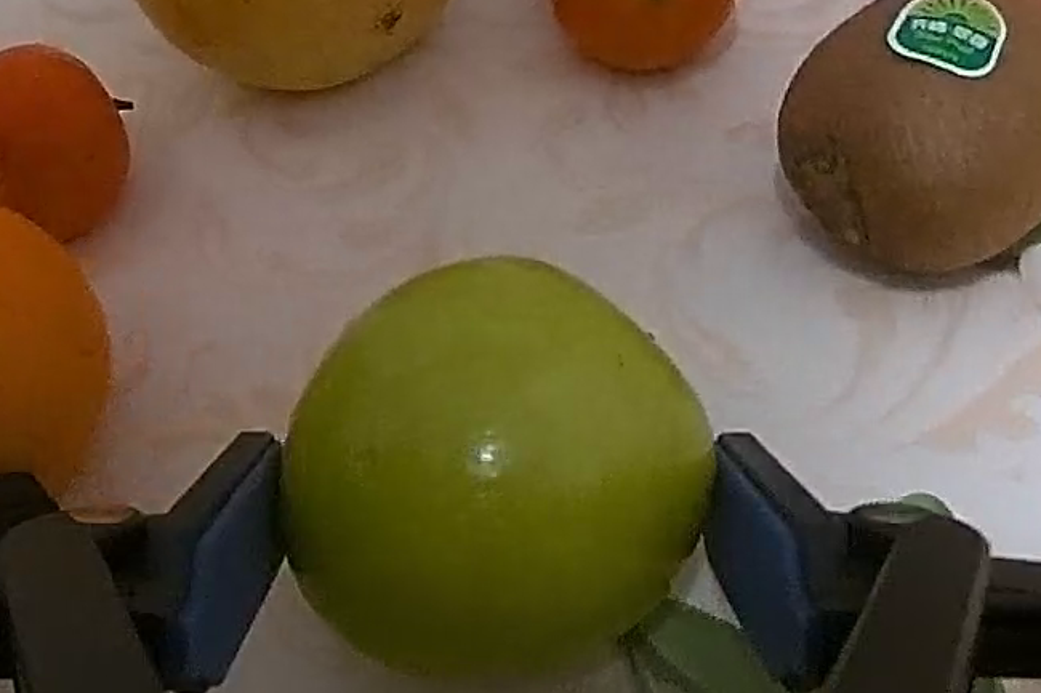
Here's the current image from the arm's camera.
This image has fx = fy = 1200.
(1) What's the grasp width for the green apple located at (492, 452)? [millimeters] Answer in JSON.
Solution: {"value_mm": 47}
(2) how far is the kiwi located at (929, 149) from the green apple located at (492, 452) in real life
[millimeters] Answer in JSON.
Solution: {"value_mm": 92}
